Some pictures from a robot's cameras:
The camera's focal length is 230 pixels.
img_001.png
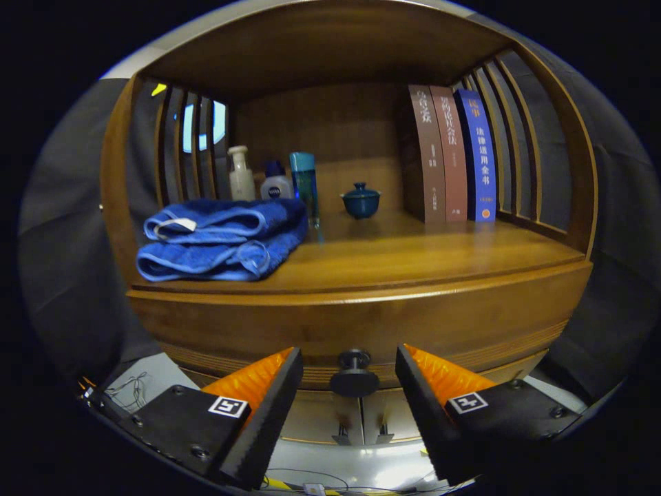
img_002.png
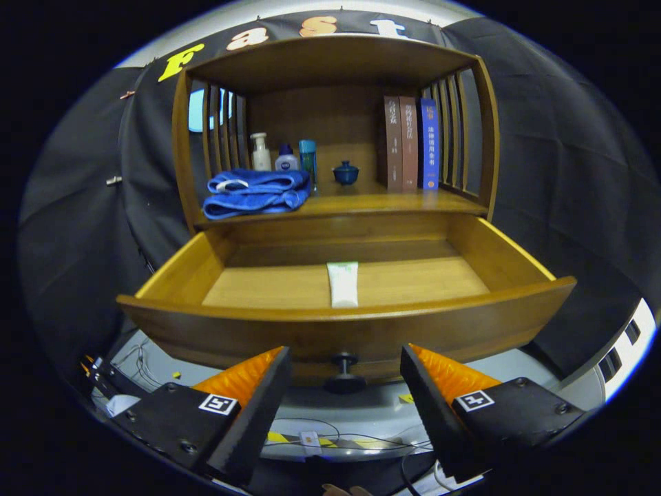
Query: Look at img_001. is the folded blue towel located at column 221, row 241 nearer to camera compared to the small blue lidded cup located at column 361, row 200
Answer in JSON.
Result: {"answer": true}
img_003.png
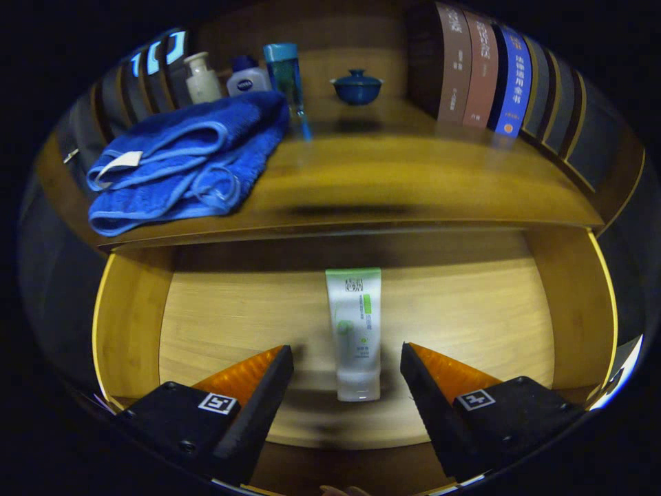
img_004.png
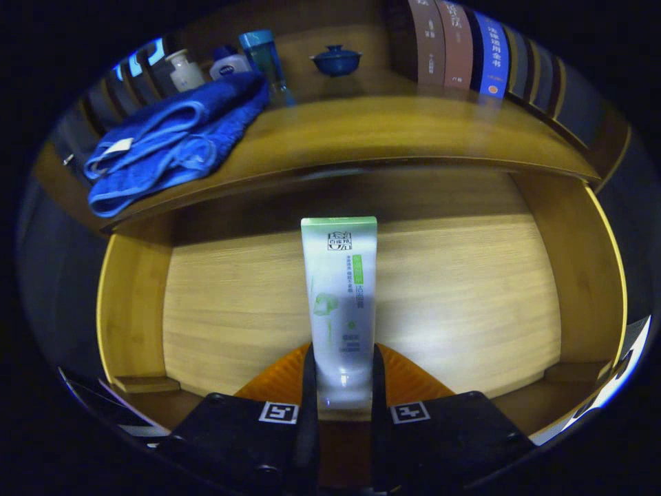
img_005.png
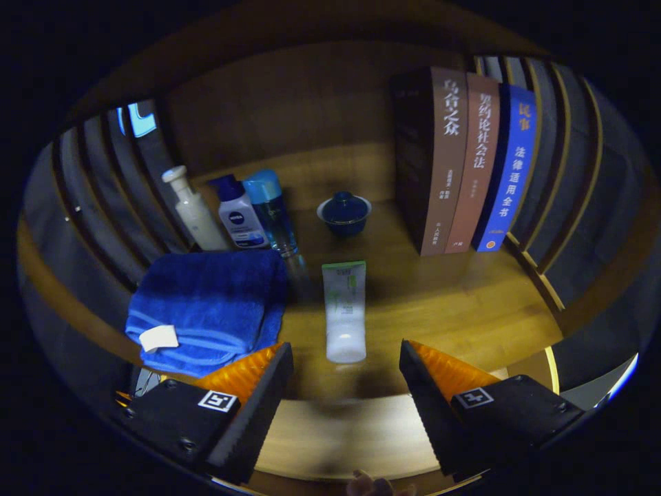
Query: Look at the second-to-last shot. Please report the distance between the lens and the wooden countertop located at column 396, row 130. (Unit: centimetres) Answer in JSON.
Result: {"answer_cm": 12.7}
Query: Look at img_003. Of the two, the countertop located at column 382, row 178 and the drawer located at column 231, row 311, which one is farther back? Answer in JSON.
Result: {"answer": "drawer"}
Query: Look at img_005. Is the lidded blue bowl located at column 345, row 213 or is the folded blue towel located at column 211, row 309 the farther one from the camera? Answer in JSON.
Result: {"answer": "lidded blue bowl"}
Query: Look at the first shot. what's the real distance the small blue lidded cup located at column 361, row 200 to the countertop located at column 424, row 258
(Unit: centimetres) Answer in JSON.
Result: {"answer_cm": 19.9}
